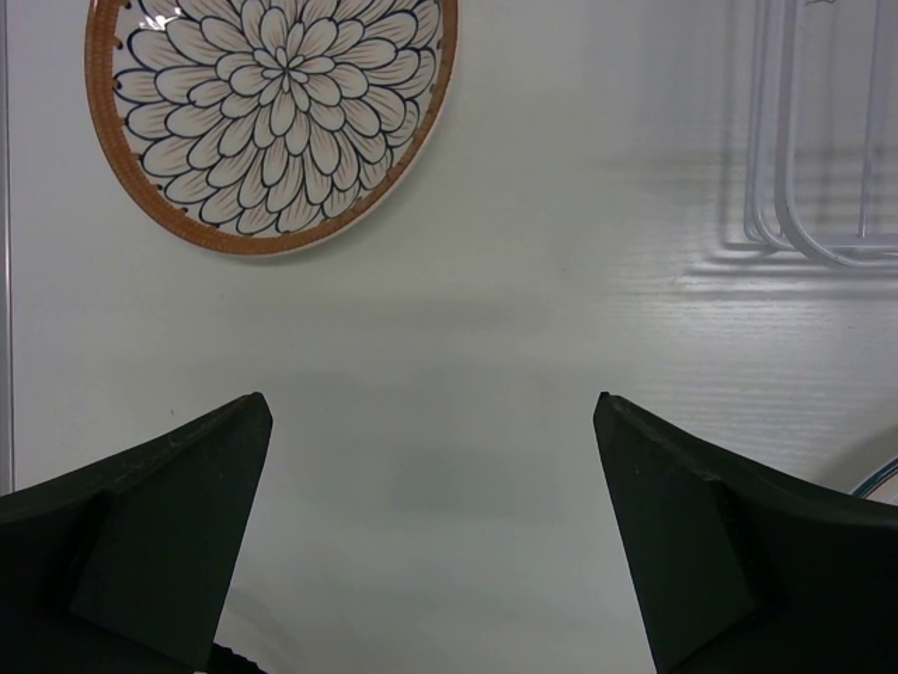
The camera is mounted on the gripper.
Query: How far are the pincers' tips from the brown-rimmed petal plate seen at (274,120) (inches)? Just the number.
Result: 8.6
